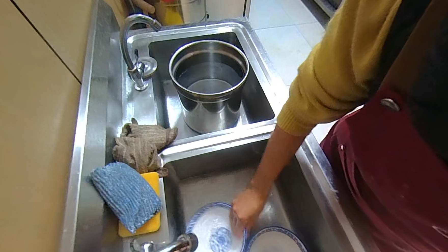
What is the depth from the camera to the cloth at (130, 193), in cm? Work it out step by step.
Edges: (97, 168), (141, 226)
Actual size across the view ≈ 13.2 cm
Size in the image = √((141 - 97)² + (226 - 168)²) = 73 px
Focal length ≈ 200 px
Distance from the camera = focal length × actual size / size in the image = 200 × 13.2 / 73 = 36.2 cm
